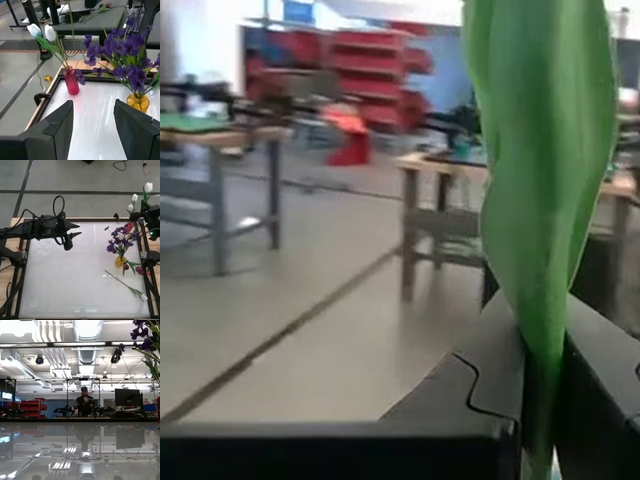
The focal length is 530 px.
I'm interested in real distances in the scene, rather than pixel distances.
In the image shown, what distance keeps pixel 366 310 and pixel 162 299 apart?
102.3 centimetres

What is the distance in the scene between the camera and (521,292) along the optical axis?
8.0cm

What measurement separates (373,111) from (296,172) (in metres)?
1.06

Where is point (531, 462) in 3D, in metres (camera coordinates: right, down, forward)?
(0.021, 0.035, 0.083)

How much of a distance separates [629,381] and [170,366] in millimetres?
2561

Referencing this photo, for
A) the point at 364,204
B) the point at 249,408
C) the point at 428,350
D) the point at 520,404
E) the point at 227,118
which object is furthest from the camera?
the point at 364,204

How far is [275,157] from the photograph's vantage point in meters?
3.81

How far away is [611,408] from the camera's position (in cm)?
6.0

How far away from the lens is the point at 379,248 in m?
3.77

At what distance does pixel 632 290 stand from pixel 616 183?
3.482 feet

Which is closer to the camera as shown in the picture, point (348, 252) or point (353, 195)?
point (348, 252)

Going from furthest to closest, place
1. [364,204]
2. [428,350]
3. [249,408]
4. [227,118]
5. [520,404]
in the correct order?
[364,204] > [227,118] > [428,350] > [249,408] > [520,404]

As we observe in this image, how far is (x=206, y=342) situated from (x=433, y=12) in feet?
11.66

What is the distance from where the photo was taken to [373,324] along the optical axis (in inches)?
108.94

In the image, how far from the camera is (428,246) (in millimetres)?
3327

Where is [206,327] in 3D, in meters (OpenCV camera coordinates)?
(-0.891, 0.410, 2.696)

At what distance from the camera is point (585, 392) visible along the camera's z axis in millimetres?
70

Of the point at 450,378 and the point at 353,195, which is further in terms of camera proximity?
the point at 353,195

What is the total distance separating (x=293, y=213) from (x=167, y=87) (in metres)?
1.23

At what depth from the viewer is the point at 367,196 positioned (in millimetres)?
4978

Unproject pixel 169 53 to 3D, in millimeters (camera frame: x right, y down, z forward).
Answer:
(-1755, -1453, 4400)

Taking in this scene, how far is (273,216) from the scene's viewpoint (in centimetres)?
384.2
